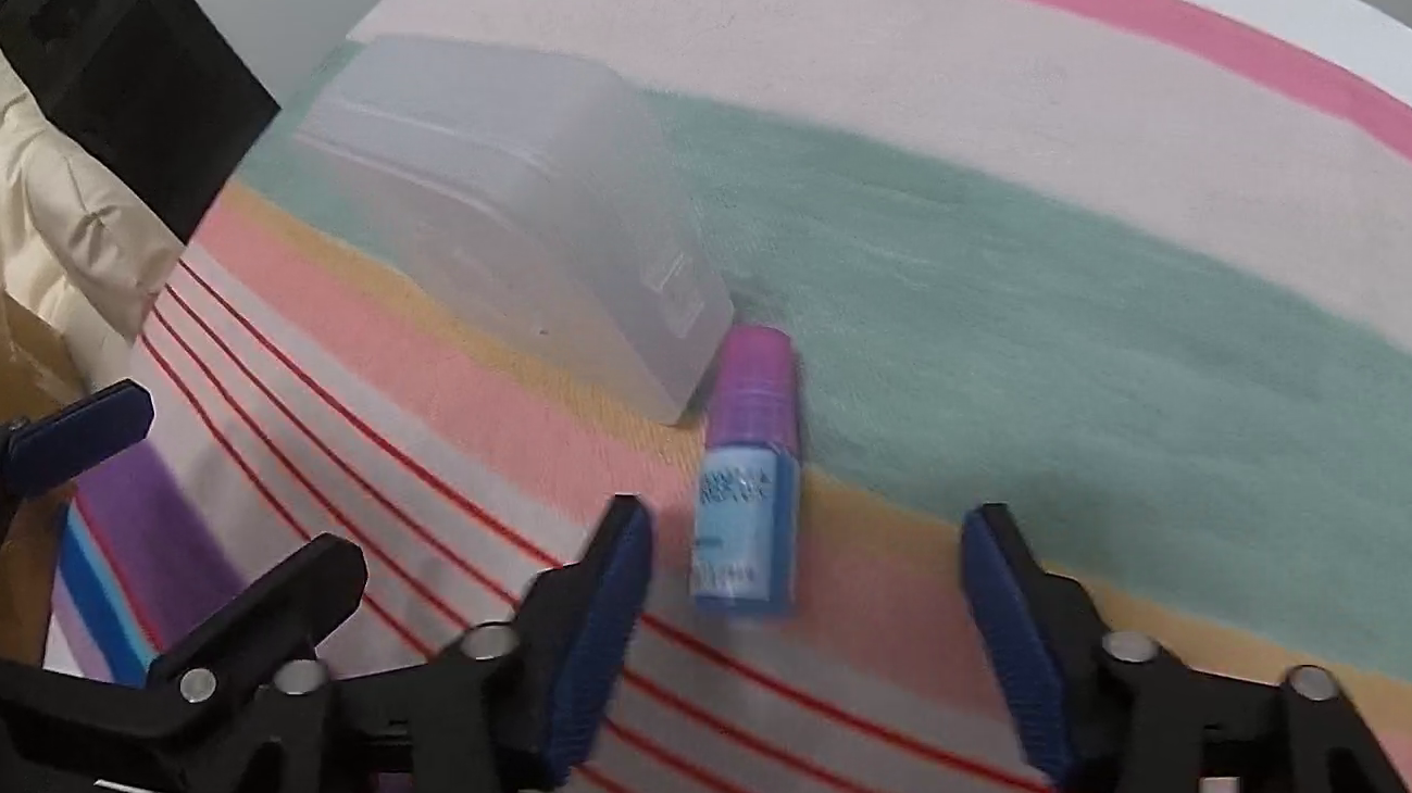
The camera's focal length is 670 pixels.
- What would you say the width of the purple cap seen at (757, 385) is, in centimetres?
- About 1.6 cm, judging by the image.
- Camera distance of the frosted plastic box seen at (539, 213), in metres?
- It's 0.077 m away.
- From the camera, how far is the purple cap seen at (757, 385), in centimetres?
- About 12.9 cm from the camera.
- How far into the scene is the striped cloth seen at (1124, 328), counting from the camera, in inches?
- Approximately 5.5 in.
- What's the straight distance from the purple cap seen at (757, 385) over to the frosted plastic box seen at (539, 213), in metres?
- Best guess: 0.062 m.
